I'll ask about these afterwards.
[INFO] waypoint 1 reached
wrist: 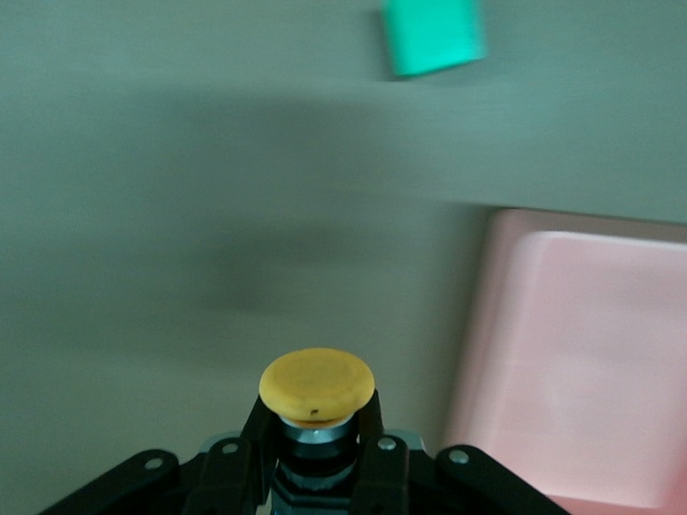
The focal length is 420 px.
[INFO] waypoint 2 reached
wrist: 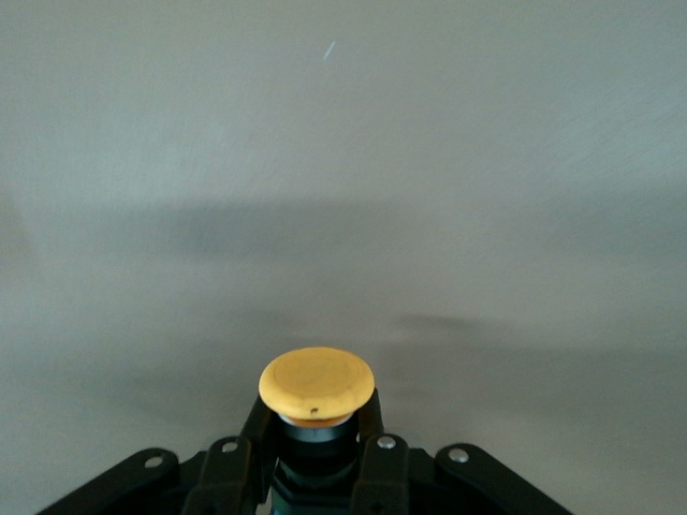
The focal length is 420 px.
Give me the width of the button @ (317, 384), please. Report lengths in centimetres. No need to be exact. 4
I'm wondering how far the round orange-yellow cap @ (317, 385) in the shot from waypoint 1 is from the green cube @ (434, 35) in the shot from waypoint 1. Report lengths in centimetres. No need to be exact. 23
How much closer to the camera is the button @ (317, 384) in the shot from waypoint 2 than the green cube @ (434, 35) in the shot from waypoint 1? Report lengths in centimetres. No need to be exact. 12
